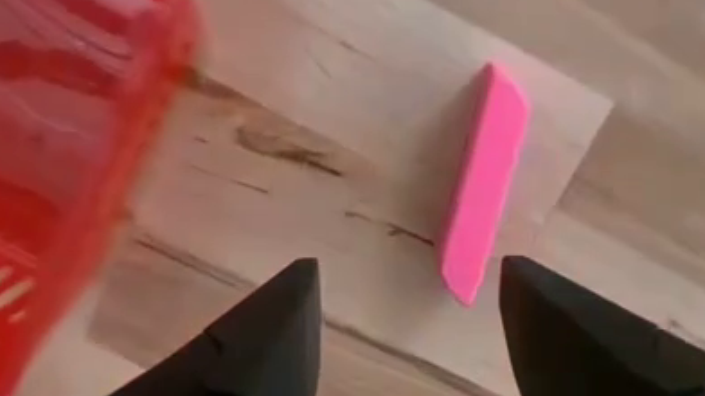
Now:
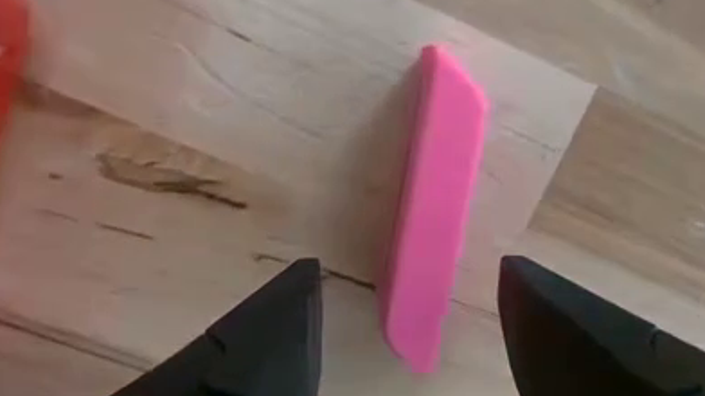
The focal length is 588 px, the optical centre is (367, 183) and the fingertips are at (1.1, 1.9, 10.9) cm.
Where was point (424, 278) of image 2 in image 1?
[471, 240]
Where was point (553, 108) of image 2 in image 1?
[579, 116]
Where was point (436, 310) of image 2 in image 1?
[479, 265]
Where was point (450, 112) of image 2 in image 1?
[500, 113]
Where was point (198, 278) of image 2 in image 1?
[301, 226]
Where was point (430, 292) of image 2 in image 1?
[475, 251]
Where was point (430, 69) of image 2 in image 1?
[488, 80]
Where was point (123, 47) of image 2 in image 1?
[261, 49]
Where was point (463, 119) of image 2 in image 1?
[510, 119]
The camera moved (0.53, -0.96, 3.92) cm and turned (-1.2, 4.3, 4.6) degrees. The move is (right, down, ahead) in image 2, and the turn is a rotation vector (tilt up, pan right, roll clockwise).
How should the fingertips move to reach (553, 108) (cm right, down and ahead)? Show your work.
Match in image 1: (579, 116)
Lens distortion: small
Without the rotation = (579, 116) rotated by (1.2, -4.3, -4.6) degrees = (525, 90)
Parallax in x = 525 - 553 = -28 px
Pixels from centre = 525 - 367 = 158 px
Depth = (focal length * move right - pixels from centre * move ahead) / parallax = (588 * 0.53 - 158 * 3.92) / (-28) = (311.64 - 619.36) / (-28) = -307.72 / (-28) = 11.0 cm
Right of the camera = (x - centre x) * depth / focal length = (553 - 367) * 11.0 / 588 = 3.5 cm
Down from the camera = (y - centre y) * depth / focal length = (108 - 183) * 11.0 / 588 = -1.4 cm
From the fingertips = (right, down, depth) - fingertips = (3.5, -1.4, 11.0) - (1.1, 1.9, 10.9) = (2.4, -3.3, 0.1) cm
If I closed now, would that point be between the fingertips? no
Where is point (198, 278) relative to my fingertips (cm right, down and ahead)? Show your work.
Match in image 1: (301, 226)
Lens distortion: small
Without the rotation = (301, 226) rotated by (1.2, -4.3, -4.6) degrees = (259, 221)
Parallax in x = 259 - 198 = 61 px
Pixels from centre = 259 - 367 = -108 px
Depth = (focal length * move right - pixels from centre * move ahead) / parallax = (588 * 0.53 - (-108) * 3.92) / 61 = (311.64 - (-423.36)) / 61 = 735 / 61 = 12.0 cm
Right of the camera = (x - centre x) * depth / focal length = (198 - 367) * 12.0 / 588 = -3.4 cm
Down from the camera = (y - centre y) * depth / focal length = (278 - 183) * 12.0 / 588 = 1.9 cm
From the fingertips = (right, down, depth) - fingertips = (-3.4, 1.9, 12.0) - (1.1, 1.9, 10.9) = (-4.5, 0.0, 1.1) cm
If I closed now, would that point be between the fingertips? maybe
